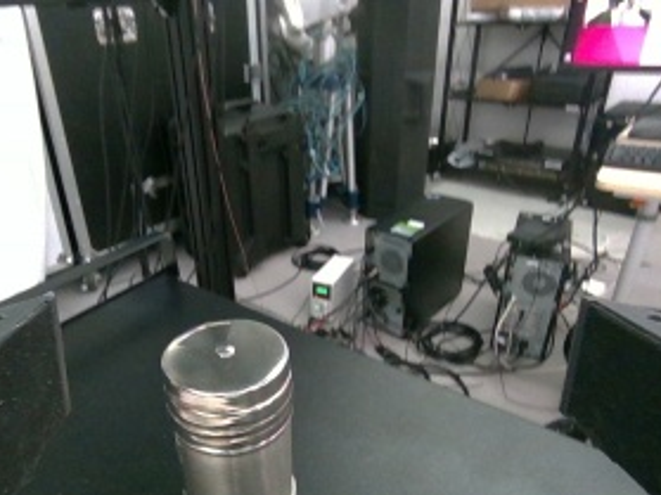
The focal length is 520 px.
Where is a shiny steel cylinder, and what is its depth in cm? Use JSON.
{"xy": [226, 361], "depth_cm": 16.0}
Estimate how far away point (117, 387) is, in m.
0.272
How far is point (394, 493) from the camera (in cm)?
20.7
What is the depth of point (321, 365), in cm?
28.0
